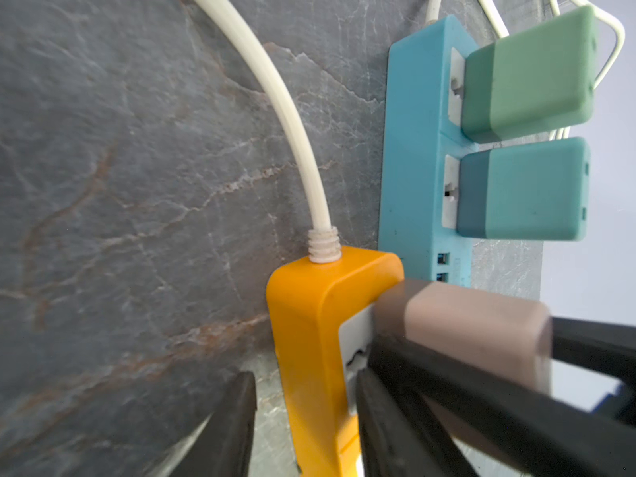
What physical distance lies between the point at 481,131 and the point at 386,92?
0.052 metres

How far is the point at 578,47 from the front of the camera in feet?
0.370

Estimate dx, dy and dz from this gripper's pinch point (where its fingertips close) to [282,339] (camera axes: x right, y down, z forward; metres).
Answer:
(-0.007, -0.013, 0.009)

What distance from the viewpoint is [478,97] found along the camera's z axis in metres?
0.138

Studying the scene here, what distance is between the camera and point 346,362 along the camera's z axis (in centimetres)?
9.4

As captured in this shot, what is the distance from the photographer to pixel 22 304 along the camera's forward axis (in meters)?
0.060

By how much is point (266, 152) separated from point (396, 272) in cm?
6.8

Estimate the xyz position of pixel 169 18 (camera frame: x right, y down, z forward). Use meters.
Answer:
(-0.045, -0.063, 0.078)

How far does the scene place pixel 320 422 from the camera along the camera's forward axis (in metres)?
0.098

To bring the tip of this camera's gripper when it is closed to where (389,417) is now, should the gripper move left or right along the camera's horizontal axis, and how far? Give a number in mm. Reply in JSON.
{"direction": "right", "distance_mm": 26}

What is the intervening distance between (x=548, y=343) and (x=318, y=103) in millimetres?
112

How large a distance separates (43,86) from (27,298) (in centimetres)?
4.8

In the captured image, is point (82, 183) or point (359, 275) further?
point (359, 275)

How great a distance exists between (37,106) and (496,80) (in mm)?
174

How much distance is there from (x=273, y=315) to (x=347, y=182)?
6.9cm

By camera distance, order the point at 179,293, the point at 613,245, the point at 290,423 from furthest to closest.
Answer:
the point at 613,245 → the point at 290,423 → the point at 179,293

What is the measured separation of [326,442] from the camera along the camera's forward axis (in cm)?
9.8

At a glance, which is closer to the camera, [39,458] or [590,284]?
[39,458]

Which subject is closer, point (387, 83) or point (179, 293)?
point (179, 293)

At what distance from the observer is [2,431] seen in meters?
0.059

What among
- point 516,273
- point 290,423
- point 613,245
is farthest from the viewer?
point 613,245

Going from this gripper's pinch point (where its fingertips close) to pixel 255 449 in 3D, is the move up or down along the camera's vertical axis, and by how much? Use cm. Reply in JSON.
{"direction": "down", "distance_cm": 2.9}

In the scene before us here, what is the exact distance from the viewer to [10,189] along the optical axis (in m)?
0.058

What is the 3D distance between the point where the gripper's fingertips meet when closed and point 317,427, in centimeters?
1.8

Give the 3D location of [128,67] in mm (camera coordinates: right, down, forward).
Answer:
(-54, -45, 71)

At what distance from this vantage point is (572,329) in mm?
86

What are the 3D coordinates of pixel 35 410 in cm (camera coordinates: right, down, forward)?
(-7.1, 4.0, 6.3)
